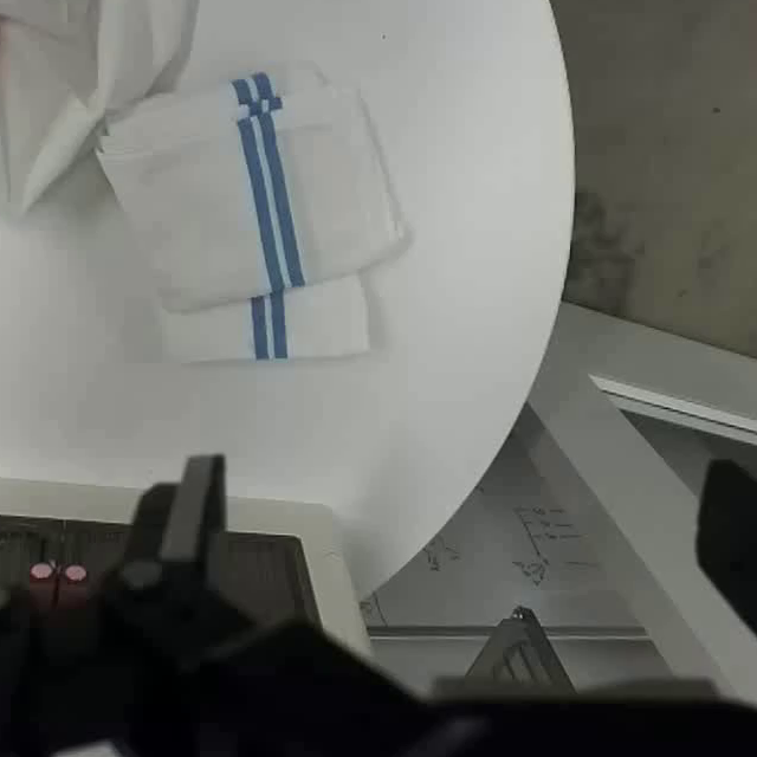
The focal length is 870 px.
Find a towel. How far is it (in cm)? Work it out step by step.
Location: (244, 170)
Opposite edges: (131, 226), (375, 148)
Span in the image = √((375 - 131)² + (226 - 148)²) = 256 px
Physical span ≈ 16.6 cm
Distance = focal length × physical span / span in the image = 870 × 16.6 / 256 = 56.4 cm
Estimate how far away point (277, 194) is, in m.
0.559
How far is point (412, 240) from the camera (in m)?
0.608
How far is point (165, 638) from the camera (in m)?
0.103
